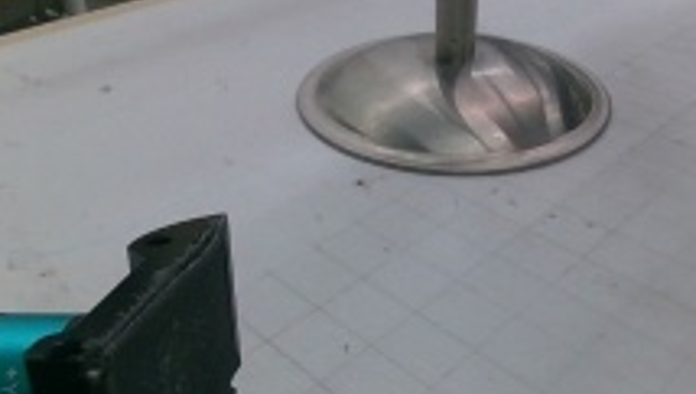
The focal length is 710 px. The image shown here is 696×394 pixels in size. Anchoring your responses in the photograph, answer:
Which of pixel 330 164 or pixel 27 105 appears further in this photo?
pixel 27 105

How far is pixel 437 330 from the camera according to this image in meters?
0.213

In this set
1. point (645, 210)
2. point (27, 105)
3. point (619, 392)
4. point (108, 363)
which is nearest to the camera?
point (108, 363)

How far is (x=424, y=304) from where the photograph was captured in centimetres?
22.4

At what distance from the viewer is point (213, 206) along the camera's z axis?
27.8cm

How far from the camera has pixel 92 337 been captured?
0.237 ft

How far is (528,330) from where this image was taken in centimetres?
21.1

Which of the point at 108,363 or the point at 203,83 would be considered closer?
the point at 108,363

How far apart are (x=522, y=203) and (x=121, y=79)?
0.225m

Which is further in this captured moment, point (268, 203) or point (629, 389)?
point (268, 203)

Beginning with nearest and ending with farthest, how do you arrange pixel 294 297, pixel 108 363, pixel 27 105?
pixel 108 363
pixel 294 297
pixel 27 105

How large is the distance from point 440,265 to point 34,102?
0.760ft

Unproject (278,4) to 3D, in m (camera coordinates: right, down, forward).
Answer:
(-0.045, -0.128, 0.484)

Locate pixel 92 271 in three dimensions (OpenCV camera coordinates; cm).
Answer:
(-8.5, 2.6, 24.8)

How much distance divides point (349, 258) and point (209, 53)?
0.210m

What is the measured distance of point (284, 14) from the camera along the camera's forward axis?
46.7 centimetres

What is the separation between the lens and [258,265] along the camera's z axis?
9.66 inches

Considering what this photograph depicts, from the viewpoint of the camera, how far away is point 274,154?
0.311m

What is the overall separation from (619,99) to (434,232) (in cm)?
15.1

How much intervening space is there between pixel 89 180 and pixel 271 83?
11.3 centimetres

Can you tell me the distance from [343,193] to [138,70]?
170 millimetres

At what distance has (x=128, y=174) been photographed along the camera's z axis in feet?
0.989

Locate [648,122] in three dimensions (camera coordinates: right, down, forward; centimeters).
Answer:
(14.3, -3.6, 32.4)
